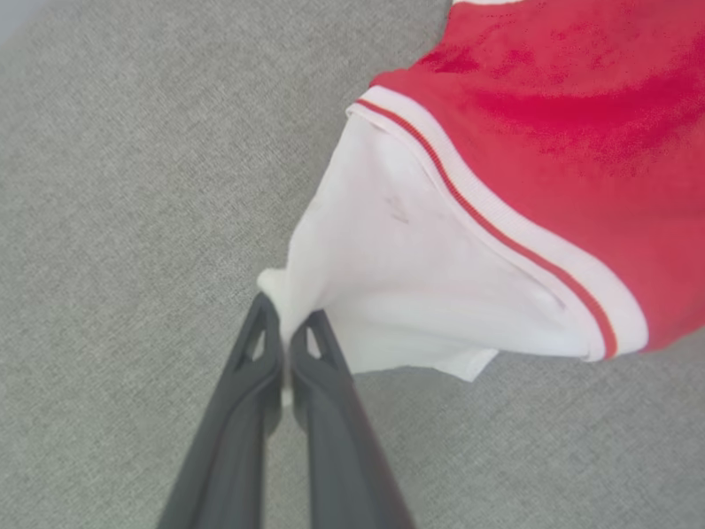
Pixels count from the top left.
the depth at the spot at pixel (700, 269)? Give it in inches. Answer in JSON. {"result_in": 6.6}
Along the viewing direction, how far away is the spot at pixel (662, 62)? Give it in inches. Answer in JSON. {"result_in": 7.4}
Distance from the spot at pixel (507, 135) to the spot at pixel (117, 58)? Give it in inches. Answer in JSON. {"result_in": 8.0}
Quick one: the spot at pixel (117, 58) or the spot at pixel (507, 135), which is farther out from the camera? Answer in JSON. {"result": "spot at pixel (117, 58)"}
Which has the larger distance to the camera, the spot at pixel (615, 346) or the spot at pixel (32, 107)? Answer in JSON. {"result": "spot at pixel (32, 107)"}
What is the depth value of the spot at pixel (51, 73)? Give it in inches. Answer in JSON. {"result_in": 8.9}
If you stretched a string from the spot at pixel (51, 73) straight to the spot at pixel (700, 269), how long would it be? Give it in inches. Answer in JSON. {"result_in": 12.7}
